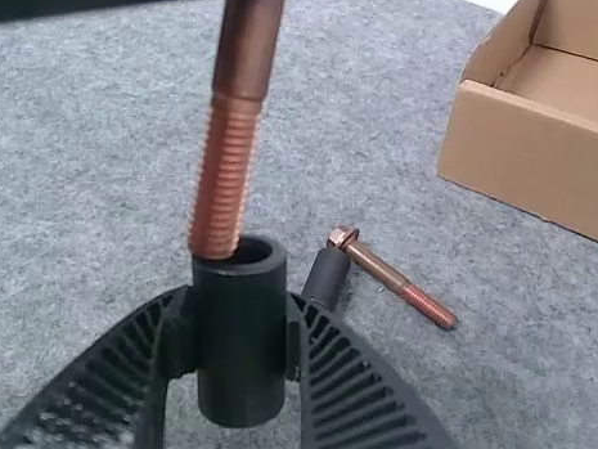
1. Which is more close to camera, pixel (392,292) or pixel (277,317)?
pixel (277,317)
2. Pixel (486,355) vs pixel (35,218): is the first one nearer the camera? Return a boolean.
True
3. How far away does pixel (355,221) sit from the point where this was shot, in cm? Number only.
33.2
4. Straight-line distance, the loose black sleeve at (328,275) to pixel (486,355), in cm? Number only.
8.2
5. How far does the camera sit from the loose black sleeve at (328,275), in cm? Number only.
28.7
